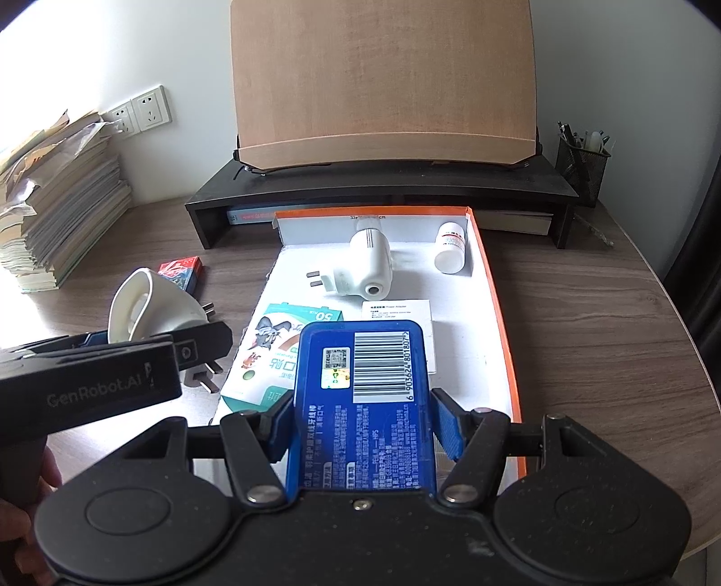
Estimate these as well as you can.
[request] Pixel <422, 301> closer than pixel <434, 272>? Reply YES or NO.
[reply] YES.
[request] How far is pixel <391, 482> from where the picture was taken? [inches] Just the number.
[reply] 4.0
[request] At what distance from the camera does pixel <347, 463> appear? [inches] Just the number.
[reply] 4.2
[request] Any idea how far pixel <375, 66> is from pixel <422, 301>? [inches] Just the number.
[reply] 11.5
